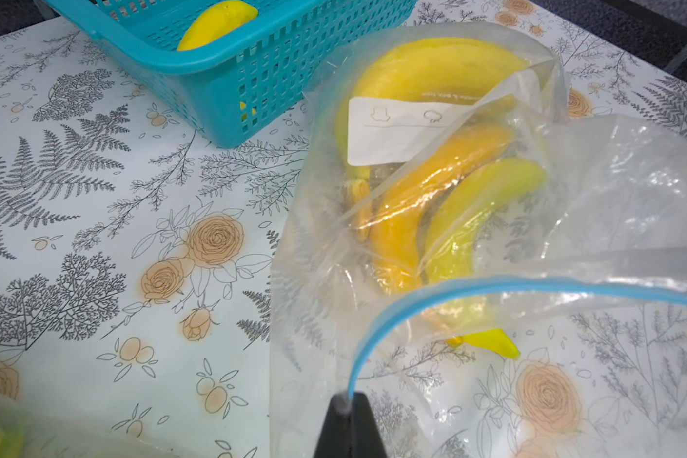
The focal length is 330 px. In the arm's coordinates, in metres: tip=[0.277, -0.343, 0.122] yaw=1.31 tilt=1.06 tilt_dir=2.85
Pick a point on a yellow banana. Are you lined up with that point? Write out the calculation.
Yellow banana: at (226, 16)
Going straight down, the gripper lands at: (332, 432)
Gap right in the picture: about -0.106 m
Gap up in the picture: about 0.307 m
Picture right, in the arm's axes = (cos(yaw), sin(yaw)) = (cos(1.31), sin(1.31)) = (0.258, 0.966)
Picture up, in the arm's axes = (-sin(yaw), cos(yaw)) = (-0.966, 0.258)
Move = gap right * picture right + gap up * picture up = -0.106 * (0.258, 0.966) + 0.307 * (-0.966, 0.258) = (-0.324, -0.023) m
Target = tip + move = (0.277, -0.343) + (-0.324, -0.023) = (-0.047, -0.366) m
Length of the move = sqrt((-0.324)^2 + (-0.023)^2) = 0.325 m
Lined up (within 0.02 m)? 0.325 >= 0.02, so no
